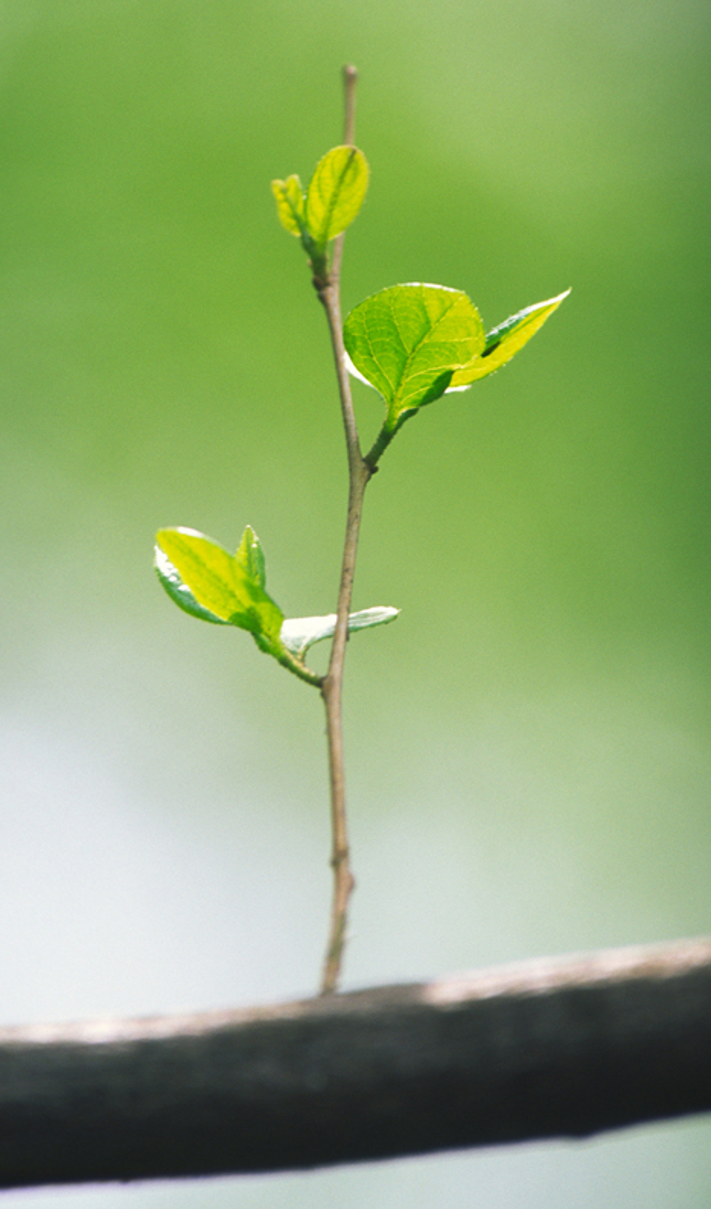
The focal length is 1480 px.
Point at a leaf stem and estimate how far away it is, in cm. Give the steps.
Location: (344, 591)
Edges: (337, 987), (344, 73)
Span in pixels = √((344 - 337)² + (987 - 73)²) = 914 px
Actual span ≈ 13.2 cm
Distance = focal length × actual span / span in pixels = 1480 × 13.2 / 914 = 21.4 cm
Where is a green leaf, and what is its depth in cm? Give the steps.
Location: (413, 343)
Edges: (367, 381), (469, 299)
Span in pixels = √((469 - 367)² + (381 - 299)²) = 131 px
Actual span ≈ 2.1 cm
Distance = focal length × actual span / span in pixels = 1480 × 2.1 / 131 = 23.7 cm
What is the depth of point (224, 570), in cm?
23.0
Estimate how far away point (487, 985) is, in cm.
18.2
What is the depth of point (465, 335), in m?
0.24
